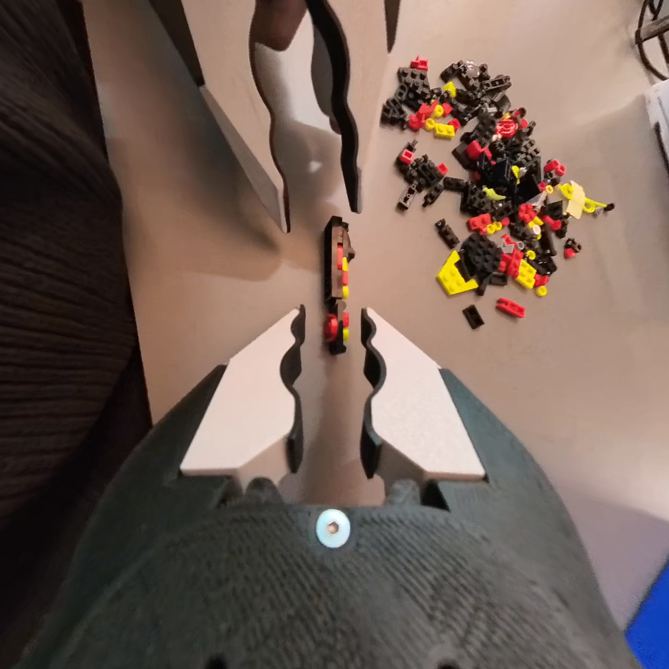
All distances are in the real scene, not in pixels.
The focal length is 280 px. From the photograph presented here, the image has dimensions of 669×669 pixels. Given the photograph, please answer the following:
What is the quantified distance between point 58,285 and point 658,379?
1.392 feet

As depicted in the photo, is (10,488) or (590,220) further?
(590,220)

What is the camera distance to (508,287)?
0.21 metres

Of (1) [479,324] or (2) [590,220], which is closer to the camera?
(1) [479,324]

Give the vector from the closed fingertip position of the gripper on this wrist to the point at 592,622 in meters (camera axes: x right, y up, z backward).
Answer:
(0.039, -0.058, 0.110)

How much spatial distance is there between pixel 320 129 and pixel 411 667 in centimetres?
23.2

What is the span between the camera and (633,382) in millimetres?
243

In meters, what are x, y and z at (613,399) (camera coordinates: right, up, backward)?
(0.231, -0.054, -0.232)

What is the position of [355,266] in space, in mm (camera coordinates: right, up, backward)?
(13, 43, -179)

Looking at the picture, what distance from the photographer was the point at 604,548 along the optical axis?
20.7cm

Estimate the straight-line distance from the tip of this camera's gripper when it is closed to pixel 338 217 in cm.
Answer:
5.6

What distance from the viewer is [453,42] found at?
23.2cm

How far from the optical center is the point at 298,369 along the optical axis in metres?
0.12

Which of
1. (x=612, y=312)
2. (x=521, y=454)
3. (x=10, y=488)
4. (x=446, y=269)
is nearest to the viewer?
(x=521, y=454)

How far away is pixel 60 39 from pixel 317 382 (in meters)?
0.18

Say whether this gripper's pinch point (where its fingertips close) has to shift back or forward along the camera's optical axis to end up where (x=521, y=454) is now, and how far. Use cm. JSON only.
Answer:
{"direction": "back", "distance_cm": 8.6}

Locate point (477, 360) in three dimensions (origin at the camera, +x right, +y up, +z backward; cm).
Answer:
(10.0, -1.8, -19.7)

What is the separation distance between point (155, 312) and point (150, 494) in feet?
0.35

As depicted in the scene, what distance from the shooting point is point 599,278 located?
0.25 metres

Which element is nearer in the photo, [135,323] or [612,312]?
[135,323]

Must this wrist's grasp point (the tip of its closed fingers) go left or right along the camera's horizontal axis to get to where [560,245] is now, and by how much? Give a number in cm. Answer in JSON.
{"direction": "right", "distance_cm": 19.2}

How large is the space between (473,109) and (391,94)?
0.232 ft

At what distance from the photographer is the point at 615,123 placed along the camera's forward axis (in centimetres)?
28.7

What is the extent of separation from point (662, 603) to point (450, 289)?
27.4 cm

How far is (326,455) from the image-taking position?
157 millimetres

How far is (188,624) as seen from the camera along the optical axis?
0.04m

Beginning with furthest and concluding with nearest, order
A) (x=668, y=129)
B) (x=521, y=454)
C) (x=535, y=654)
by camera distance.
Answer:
(x=668, y=129) → (x=521, y=454) → (x=535, y=654)
